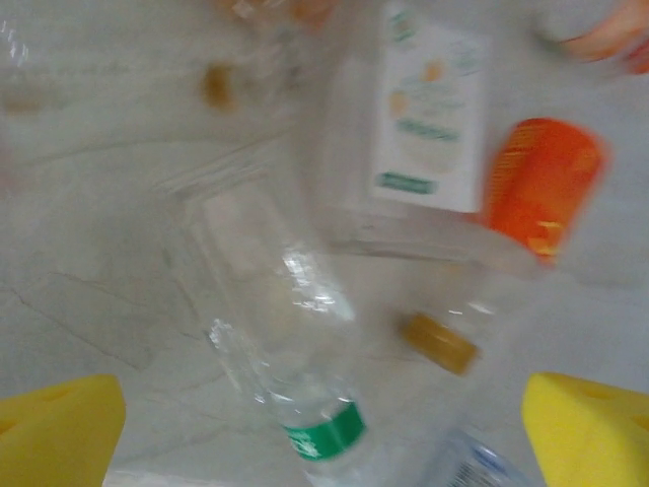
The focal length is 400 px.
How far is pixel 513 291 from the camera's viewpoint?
0.282 meters

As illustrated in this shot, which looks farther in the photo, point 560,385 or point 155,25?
point 155,25

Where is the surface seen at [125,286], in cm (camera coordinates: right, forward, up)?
(-8.6, 17.6, -1.9)

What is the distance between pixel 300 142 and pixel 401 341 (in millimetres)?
131

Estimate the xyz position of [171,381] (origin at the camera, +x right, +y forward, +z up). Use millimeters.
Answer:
(-69, 185, -64)

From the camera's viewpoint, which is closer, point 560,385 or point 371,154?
point 560,385

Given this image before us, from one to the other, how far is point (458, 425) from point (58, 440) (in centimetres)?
25.2

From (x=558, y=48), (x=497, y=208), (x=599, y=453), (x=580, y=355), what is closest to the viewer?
(x=599, y=453)

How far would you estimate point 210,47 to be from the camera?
18.9 cm

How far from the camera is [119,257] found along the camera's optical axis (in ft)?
0.573

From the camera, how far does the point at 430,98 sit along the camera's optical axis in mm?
181

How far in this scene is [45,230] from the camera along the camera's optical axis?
6.40 inches

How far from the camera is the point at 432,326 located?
8.29 inches

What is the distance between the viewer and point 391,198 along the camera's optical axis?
173mm

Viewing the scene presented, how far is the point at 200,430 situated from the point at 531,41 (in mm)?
330

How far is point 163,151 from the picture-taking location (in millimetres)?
181

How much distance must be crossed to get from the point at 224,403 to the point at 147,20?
0.182m
